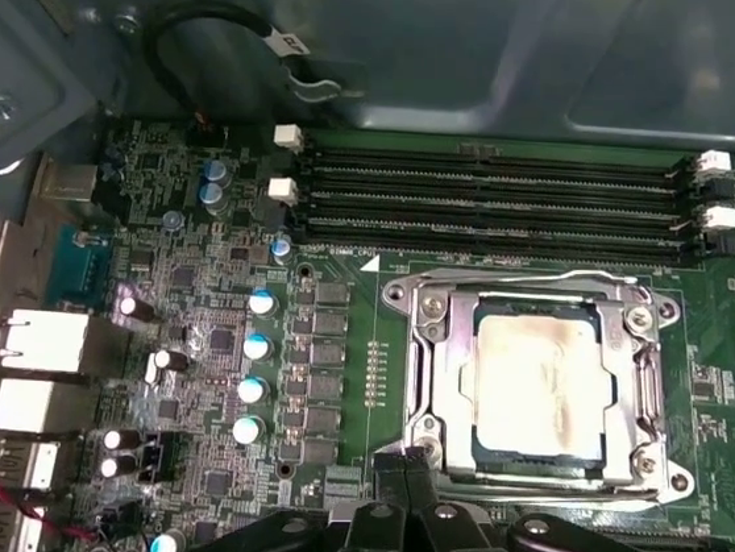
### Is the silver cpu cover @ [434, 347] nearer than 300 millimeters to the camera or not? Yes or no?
Yes

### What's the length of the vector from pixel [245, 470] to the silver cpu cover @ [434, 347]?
7.3 centimeters

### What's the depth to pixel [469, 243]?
18.4 centimeters

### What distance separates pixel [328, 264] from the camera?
18.5 centimeters

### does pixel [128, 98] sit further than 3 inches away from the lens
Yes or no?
Yes

